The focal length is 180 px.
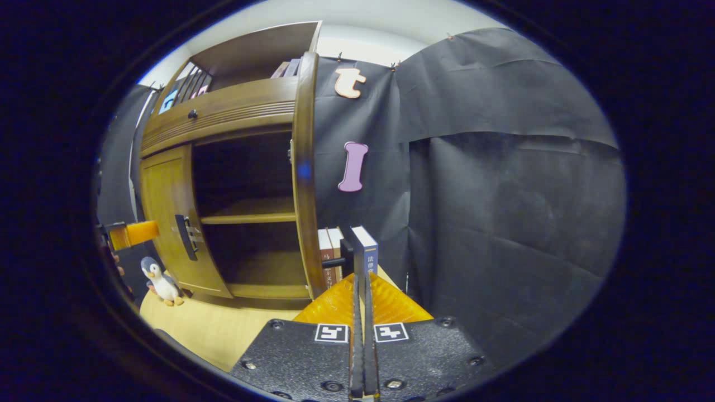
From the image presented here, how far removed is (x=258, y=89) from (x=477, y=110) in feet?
2.216

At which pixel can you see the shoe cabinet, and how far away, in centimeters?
(223, 123), 27.5 centimeters

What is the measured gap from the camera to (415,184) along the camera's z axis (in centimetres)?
102.6

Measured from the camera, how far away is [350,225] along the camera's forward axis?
1.143 m

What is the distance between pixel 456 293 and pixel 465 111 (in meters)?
0.872

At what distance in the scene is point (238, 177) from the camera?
566mm

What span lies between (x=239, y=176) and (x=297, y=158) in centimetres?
63.0

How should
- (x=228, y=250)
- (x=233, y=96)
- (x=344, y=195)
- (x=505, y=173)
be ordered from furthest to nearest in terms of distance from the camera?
(x=344, y=195) > (x=228, y=250) > (x=505, y=173) > (x=233, y=96)

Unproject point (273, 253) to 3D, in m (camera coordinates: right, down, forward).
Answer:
(-0.368, 0.239, 0.692)

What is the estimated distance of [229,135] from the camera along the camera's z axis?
0.295 m

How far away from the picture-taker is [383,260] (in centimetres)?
124.8

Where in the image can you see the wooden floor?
(207, 329)

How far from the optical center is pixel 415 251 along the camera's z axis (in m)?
1.081

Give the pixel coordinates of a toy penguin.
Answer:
(161, 282)

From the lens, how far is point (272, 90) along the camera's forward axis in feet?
0.947

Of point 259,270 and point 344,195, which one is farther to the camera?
point 344,195

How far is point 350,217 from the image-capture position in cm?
112.8

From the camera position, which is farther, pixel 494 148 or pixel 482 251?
pixel 482 251

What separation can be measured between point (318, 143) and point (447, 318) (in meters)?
1.048

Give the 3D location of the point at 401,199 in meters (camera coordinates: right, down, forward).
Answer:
(0.289, -0.042, 1.160)
